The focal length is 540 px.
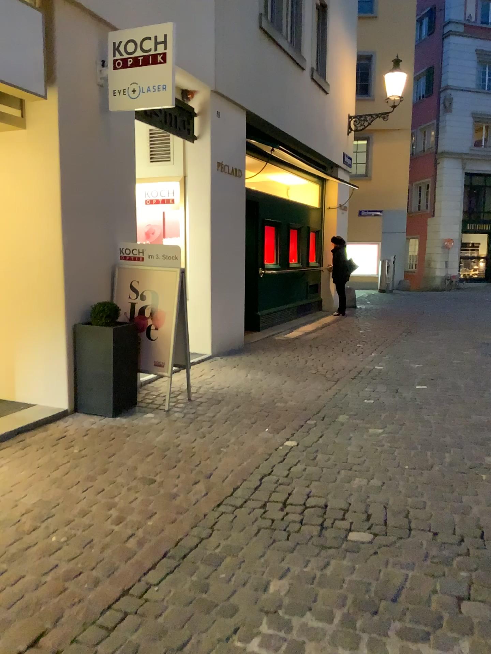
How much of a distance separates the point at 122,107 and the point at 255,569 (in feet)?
11.7

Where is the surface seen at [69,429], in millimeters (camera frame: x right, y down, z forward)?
(-1253, 782, 3869)

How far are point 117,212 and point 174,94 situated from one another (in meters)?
1.05

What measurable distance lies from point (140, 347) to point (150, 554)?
7.68 feet

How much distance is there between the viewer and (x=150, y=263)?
457 cm

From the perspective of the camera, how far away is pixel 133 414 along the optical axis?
4254 mm

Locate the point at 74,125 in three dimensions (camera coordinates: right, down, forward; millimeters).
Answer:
(-1319, -1510, 4195)

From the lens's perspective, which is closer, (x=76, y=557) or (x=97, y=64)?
(x=76, y=557)

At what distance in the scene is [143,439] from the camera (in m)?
3.72

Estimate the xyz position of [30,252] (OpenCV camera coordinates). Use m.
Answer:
(-1.68, -0.53, 4.25)

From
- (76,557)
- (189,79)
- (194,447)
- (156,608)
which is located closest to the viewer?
(156,608)

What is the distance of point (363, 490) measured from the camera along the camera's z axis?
2916 mm

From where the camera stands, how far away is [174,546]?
7.91 feet

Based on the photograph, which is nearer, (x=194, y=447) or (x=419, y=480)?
(x=419, y=480)

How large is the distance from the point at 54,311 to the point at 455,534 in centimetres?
320

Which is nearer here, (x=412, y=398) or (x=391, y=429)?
(x=391, y=429)

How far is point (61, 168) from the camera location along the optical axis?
4016 millimetres

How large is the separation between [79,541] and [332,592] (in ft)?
3.74

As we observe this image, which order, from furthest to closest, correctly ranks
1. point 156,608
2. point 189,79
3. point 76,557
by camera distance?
point 189,79, point 76,557, point 156,608

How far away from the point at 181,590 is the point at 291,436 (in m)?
1.85

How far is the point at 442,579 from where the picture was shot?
2.09 m

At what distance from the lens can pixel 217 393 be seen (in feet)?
16.0

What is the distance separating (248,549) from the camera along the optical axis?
2369mm
